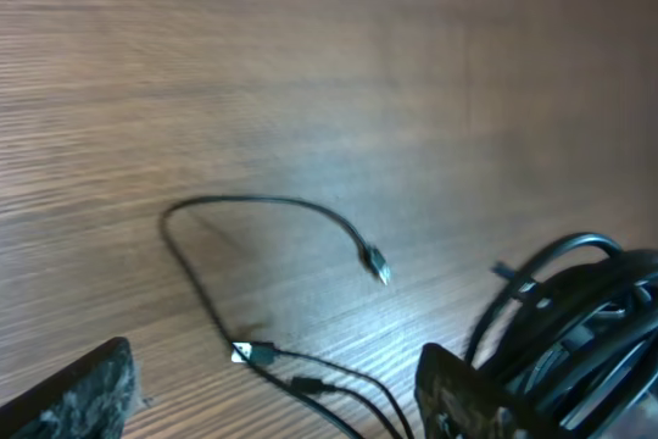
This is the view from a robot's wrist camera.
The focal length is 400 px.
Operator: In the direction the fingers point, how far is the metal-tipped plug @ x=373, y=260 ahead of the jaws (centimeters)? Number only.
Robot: 20.6
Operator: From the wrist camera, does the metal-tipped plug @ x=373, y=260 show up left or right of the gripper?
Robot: right
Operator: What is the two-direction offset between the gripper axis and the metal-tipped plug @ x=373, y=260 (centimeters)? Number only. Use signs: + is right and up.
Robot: 7.6, -10.0
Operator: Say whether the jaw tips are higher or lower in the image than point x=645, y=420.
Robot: higher
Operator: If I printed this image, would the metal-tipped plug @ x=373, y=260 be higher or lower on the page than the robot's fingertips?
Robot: higher
